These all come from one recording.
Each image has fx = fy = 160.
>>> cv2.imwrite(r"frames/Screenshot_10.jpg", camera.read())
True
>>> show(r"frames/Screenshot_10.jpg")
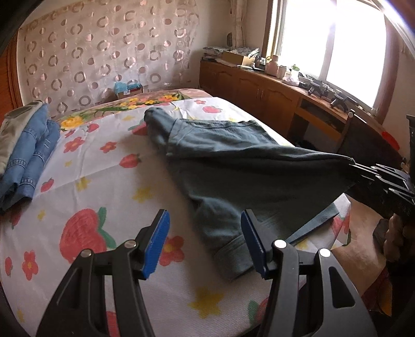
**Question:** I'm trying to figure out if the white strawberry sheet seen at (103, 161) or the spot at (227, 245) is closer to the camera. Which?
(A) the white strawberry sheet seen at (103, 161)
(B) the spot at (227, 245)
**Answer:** (B)

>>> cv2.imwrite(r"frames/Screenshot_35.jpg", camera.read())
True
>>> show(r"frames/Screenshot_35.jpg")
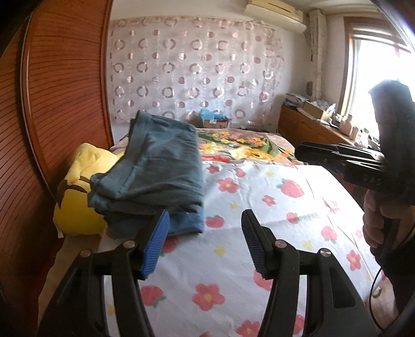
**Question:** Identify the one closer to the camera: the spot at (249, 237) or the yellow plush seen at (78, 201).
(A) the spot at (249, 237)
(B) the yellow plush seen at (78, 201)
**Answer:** (A)

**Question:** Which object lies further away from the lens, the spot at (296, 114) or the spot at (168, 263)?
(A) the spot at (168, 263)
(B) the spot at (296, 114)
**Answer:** (B)

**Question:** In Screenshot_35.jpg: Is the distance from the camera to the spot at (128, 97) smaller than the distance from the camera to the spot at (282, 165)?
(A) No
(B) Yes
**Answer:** (A)

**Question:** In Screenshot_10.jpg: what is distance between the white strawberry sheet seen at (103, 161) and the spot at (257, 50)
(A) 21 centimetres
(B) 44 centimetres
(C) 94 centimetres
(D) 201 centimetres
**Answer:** (D)

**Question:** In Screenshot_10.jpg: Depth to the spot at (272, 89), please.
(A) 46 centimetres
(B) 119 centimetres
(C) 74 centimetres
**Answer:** (B)

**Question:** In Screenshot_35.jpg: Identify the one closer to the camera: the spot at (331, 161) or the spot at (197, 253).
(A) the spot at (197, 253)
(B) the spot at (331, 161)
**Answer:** (B)

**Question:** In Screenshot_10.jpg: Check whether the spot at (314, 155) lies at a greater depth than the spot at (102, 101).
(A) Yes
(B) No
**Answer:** (B)

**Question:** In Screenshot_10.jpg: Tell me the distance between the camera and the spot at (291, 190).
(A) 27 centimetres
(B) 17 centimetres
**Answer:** (B)

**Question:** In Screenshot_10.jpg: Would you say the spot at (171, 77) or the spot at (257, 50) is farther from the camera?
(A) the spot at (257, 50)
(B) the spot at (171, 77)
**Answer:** (B)

